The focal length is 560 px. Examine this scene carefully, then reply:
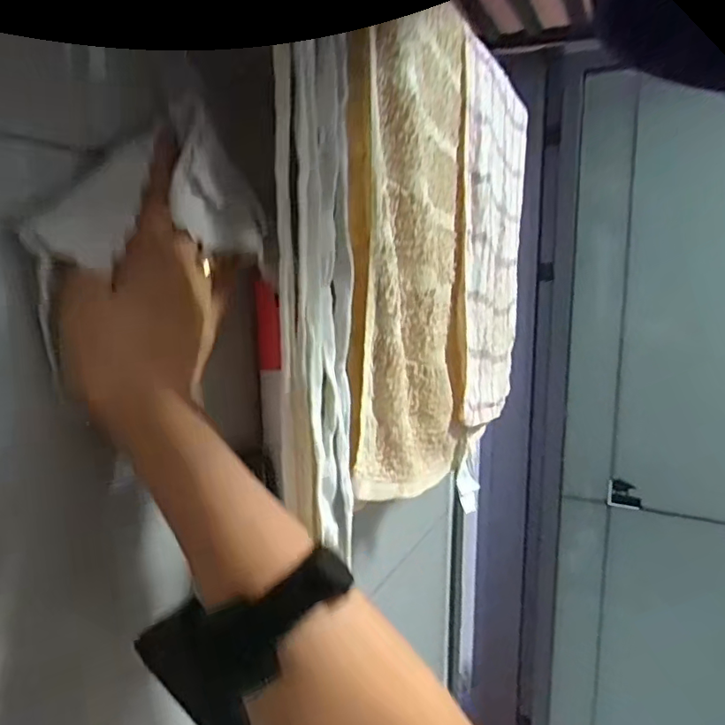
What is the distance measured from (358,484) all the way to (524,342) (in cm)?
131.0

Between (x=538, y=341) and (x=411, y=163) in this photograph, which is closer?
(x=411, y=163)

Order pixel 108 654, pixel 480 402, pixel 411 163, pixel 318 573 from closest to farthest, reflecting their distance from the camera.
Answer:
1. pixel 318 573
2. pixel 108 654
3. pixel 411 163
4. pixel 480 402

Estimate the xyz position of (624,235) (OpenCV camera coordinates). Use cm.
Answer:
(63.1, -30.5, 134.3)

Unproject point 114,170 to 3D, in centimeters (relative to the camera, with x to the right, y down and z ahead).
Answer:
(-11.8, -9.1, 26.5)

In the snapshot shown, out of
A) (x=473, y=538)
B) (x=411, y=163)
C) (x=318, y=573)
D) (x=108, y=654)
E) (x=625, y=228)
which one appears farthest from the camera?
(x=473, y=538)

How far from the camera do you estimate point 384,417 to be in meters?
0.349

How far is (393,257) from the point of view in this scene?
0.325m

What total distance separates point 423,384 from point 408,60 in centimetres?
21.1

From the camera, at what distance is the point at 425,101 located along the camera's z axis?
14.60 inches

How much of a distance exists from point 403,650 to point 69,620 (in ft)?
0.557

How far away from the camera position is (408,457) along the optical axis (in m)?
0.369

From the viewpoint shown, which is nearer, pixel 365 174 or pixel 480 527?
pixel 365 174

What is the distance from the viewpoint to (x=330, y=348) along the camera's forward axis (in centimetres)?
29.2

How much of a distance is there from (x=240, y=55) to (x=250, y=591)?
282mm

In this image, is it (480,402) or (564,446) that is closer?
(480,402)

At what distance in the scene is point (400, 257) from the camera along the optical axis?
0.365 metres

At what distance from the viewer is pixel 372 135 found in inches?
12.28

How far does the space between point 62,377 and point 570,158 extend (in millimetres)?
1336

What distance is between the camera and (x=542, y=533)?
162.3 centimetres

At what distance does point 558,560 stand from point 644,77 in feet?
4.155

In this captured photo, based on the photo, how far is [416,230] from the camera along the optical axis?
1.190ft

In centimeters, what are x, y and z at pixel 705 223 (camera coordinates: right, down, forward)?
(61.4, -25.0, 100.1)
